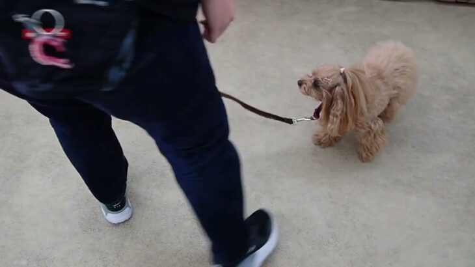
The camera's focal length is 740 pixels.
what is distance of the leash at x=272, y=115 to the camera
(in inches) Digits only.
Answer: 102.7
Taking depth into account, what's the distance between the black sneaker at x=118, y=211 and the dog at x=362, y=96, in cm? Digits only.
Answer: 87.8
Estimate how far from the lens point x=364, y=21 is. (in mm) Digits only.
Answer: 3159
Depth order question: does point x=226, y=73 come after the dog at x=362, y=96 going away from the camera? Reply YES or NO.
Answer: YES
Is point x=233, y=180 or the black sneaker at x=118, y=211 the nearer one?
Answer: point x=233, y=180
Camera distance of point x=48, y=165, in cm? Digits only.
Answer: 262.5
